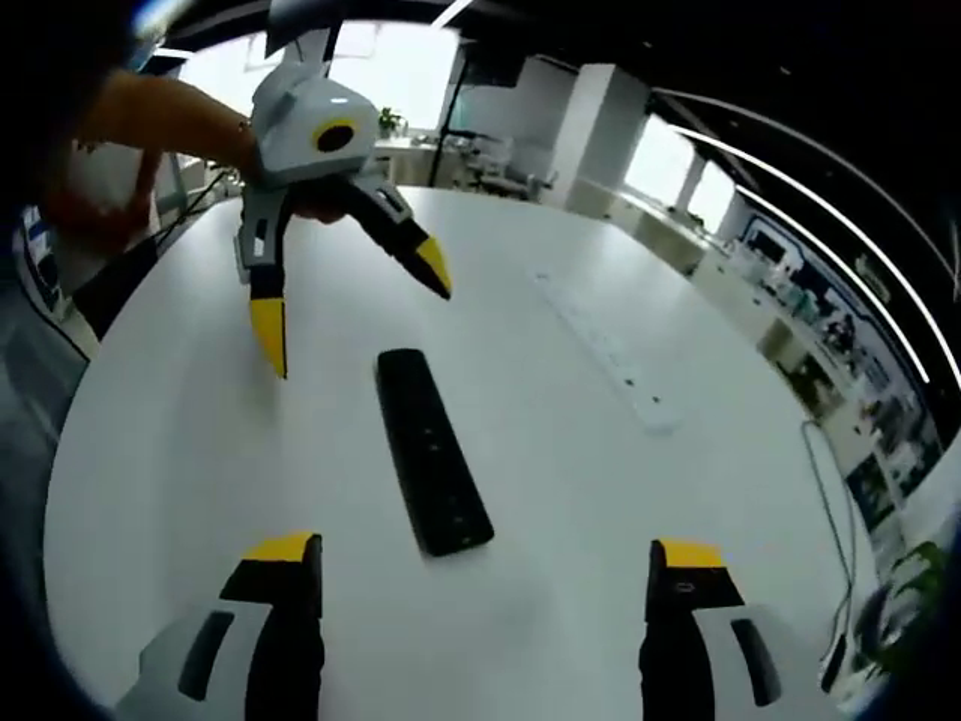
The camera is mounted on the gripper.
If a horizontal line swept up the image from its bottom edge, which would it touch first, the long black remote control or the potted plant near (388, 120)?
The long black remote control
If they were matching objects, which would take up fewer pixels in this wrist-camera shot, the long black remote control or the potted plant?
The potted plant
